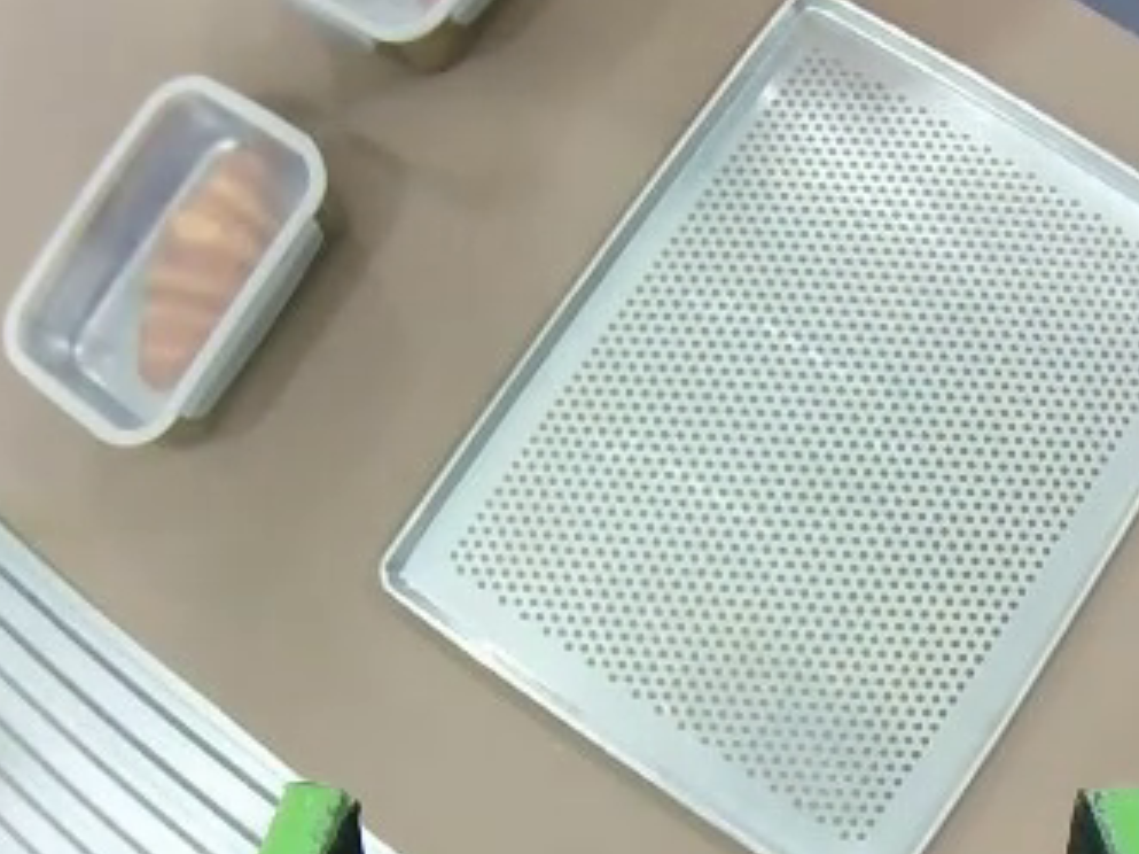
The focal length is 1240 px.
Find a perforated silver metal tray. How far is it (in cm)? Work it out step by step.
Pixel: (779, 514)
Opposite edges: (619, 757), (1044, 118)
Size in the image = √((1044 − 619)² + (757 − 118)²) = 767 px
Actual size ≈ 40.9 cm
Distance = focal length × actual size ÷ size in the image = 1240 × 40.9 ÷ 767 = 66.1 cm
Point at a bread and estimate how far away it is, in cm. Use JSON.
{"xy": [221, 225], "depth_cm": 63.3}
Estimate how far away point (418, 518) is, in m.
0.626
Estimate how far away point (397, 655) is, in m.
0.628
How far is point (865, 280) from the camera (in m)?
0.646
